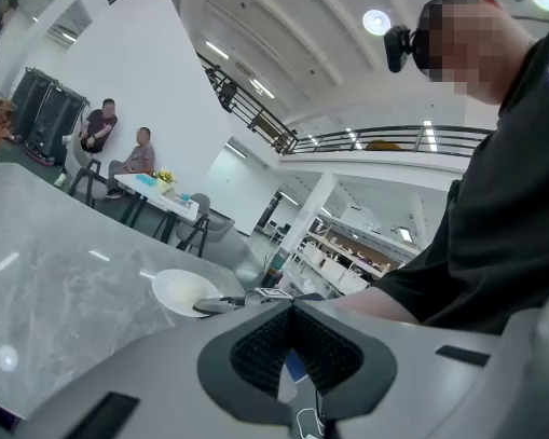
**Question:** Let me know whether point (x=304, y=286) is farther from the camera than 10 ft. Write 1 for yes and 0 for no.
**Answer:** 0

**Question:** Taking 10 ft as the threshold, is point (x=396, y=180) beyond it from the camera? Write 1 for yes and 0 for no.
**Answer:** 0

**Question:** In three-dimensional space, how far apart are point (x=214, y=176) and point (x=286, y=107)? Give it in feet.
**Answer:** 16.4 ft.

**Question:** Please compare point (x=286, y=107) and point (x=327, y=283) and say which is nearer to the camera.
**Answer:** Point (x=327, y=283).

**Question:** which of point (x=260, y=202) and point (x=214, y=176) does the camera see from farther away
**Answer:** Point (x=260, y=202).

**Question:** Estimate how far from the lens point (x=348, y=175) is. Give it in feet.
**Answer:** 8.6 ft.

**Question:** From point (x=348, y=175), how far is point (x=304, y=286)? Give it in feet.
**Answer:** 6.6 ft.

